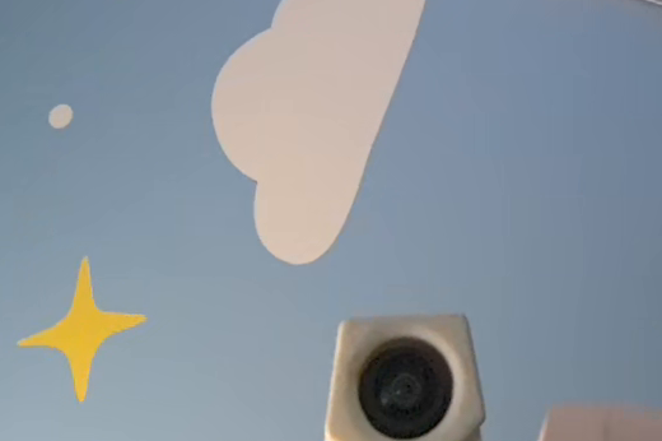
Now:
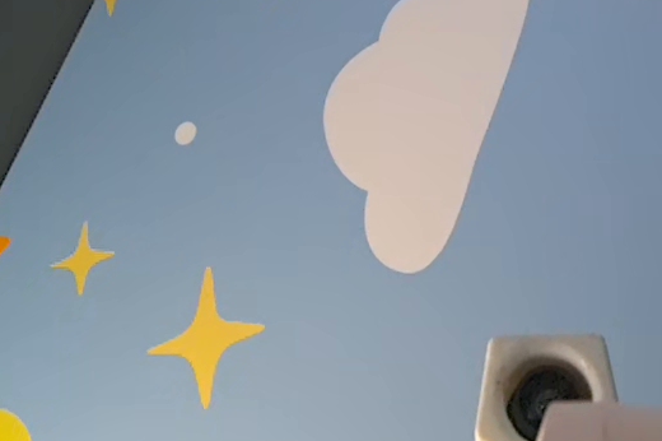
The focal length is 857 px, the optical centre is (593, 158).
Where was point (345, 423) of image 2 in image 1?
[232, 415]
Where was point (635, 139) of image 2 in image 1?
[529, 135]
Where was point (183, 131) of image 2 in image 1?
[58, 114]
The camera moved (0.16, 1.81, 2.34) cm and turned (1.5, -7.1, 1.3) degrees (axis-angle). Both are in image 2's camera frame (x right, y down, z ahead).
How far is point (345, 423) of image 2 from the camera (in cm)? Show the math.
Same point in image 1: (232, 415)
Lens distortion: small, but non-square pixels can throw off triangulation
Estimated depth ≈ 72.3 cm
